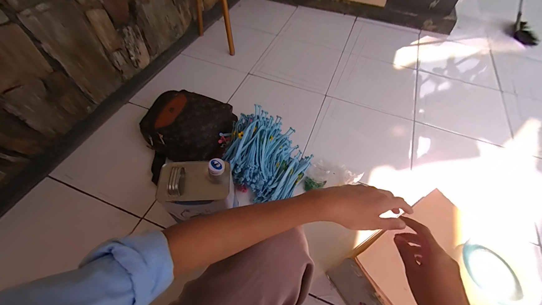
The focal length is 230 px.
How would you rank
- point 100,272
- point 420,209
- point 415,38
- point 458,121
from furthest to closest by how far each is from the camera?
point 415,38, point 458,121, point 420,209, point 100,272

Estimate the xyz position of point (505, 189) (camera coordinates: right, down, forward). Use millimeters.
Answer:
(823, 131, 824)

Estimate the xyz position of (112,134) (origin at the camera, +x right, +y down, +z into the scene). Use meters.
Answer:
(-0.624, -0.072, 0.925)

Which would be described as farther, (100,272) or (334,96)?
(334,96)

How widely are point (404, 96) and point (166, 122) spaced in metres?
1.015

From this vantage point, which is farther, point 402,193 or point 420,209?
point 402,193

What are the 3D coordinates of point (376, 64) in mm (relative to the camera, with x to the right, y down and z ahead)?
(525, -436, 1166)

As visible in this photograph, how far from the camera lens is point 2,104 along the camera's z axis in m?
0.627

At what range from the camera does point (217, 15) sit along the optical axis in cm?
128.9

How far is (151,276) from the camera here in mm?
232

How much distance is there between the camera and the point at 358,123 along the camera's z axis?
958 millimetres

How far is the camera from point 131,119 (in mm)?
980

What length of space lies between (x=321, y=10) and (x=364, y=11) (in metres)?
0.257

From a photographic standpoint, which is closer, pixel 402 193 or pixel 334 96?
pixel 402 193

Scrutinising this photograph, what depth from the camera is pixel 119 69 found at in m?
0.897

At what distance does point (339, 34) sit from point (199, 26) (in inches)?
29.70

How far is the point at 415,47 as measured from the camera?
49.86 inches

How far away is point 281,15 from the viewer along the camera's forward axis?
4.619 ft

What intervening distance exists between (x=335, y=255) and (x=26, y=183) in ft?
3.119

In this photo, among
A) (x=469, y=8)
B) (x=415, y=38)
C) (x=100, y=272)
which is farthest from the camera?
(x=469, y=8)

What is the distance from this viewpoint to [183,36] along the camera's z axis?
3.755 feet

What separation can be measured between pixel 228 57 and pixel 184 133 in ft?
2.218

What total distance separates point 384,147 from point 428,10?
3.266 feet
